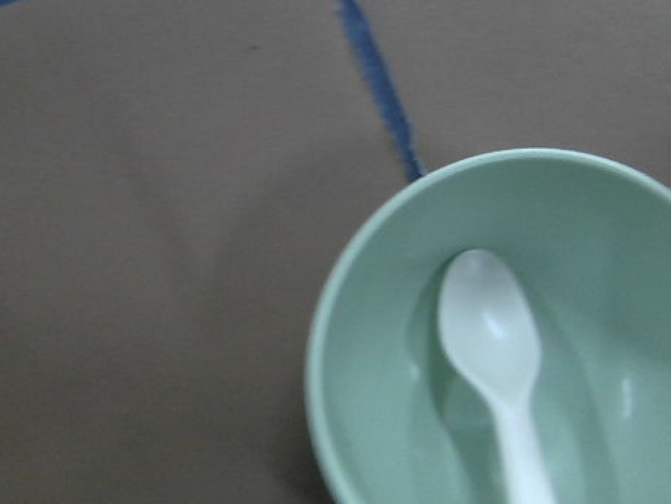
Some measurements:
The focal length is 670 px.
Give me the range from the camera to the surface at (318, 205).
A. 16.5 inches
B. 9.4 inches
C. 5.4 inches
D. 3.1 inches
B

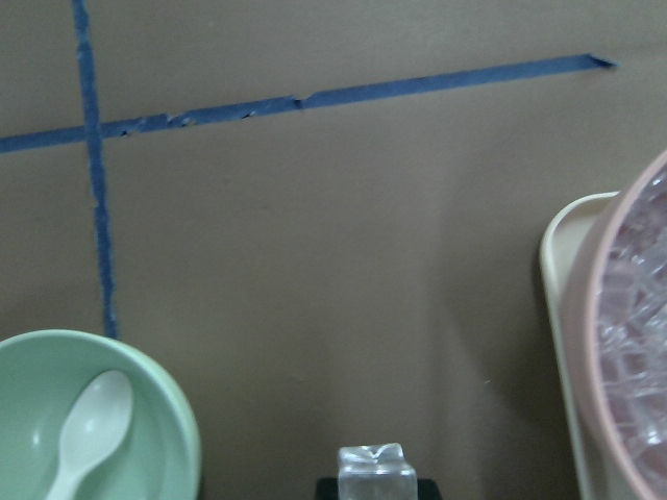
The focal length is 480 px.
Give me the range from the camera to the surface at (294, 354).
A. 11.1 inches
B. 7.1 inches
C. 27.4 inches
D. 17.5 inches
A

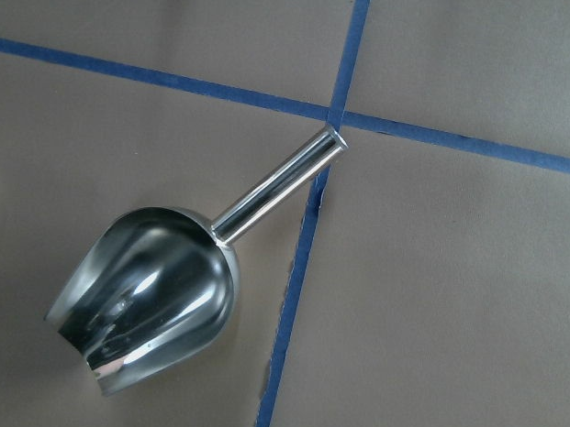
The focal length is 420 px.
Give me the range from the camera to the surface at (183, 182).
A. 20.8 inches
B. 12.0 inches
B

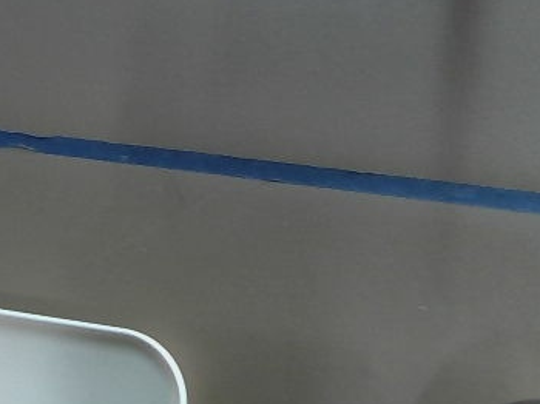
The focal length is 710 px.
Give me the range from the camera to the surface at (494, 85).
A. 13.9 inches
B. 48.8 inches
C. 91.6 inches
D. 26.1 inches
A

